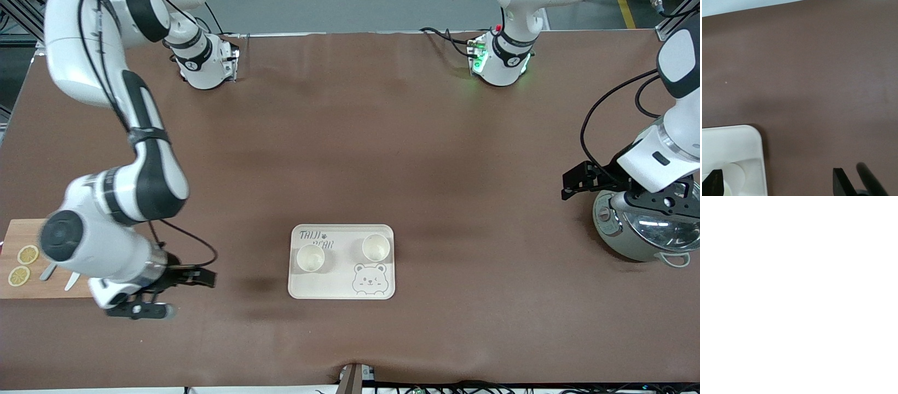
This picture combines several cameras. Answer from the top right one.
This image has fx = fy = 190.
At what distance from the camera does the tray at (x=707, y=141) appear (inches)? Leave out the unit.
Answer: 14.7
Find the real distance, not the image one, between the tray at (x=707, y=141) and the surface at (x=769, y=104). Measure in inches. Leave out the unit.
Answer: 6.0
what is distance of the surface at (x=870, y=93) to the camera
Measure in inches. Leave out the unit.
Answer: 13.7
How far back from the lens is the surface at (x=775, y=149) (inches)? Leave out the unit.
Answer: 14.4
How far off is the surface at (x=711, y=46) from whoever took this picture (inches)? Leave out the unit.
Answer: 14.9
